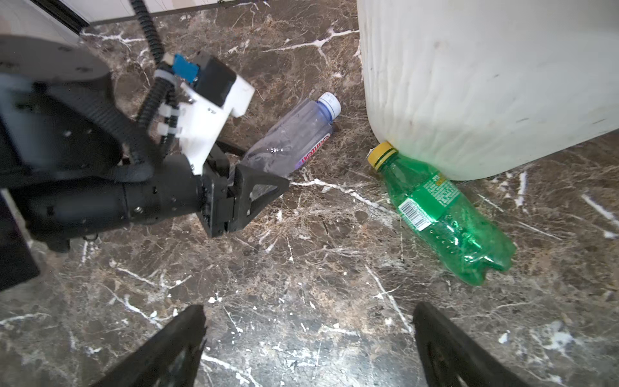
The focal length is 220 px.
### Estimate the real-world distance between the point at (x=324, y=201) and the point at (x=100, y=223). Answer in centimeters.
22.4 cm

### What's the camera's distance to the point at (x=391, y=331)? Answer in centimeters.
24.9 cm from the camera.

### Can you measure the point at (x=338, y=352) to the point at (x=441, y=199)? Answer in centimeters.
It comes to 20.2 cm.

### Report the depth value at the point at (x=338, y=352). Answer in centimeters.
The point at (x=338, y=352) sits about 25.8 cm away.

### The point at (x=92, y=14) or the point at (x=100, y=223), which one's closer?
The point at (x=100, y=223), I think.

### For this image, determine the depth of the point at (x=441, y=199). Answer in centimeters.
About 20.9 cm from the camera.

